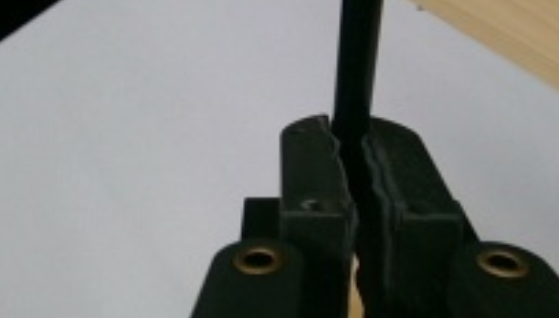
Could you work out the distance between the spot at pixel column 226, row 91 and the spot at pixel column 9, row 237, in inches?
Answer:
5.7 inches
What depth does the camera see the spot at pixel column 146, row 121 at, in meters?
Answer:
0.349 meters
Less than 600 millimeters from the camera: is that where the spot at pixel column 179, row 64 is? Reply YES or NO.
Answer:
YES
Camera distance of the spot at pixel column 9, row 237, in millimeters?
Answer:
331 millimeters
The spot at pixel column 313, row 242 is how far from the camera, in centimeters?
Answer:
7.8 centimeters
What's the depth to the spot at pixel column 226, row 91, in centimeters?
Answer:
34.6 centimeters
